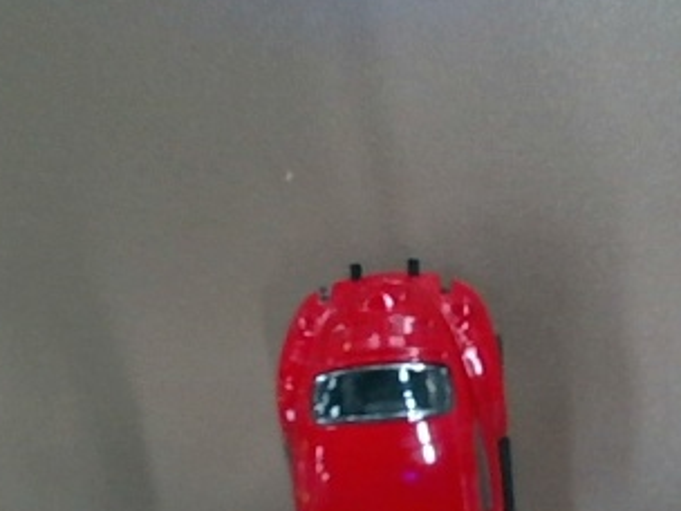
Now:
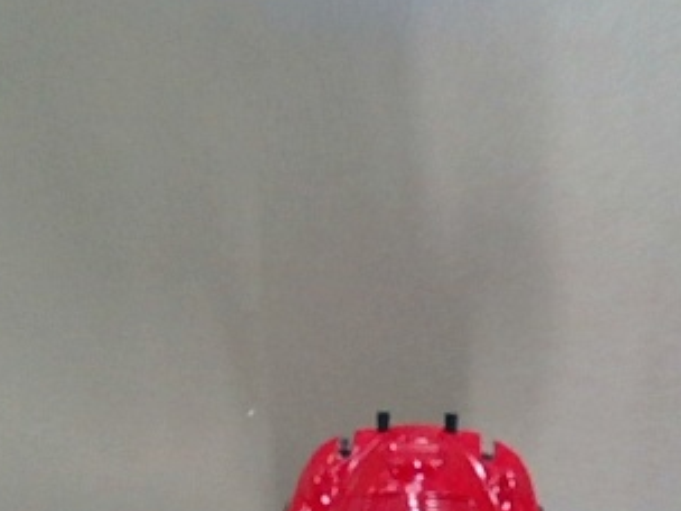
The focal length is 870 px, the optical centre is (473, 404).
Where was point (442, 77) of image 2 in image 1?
out of view
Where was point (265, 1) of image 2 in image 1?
out of view
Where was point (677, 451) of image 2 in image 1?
out of view
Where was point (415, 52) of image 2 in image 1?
out of view
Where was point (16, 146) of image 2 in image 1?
out of view
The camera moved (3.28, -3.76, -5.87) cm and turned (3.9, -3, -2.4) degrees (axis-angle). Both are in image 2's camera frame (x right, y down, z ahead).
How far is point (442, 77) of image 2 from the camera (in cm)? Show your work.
Same point in image 1: out of view, so can't triangulate
Depth ≈ 20.4 cm
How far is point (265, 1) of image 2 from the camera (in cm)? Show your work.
Same point in image 1: out of view, so can't triangulate
Depth ≈ 20.3 cm
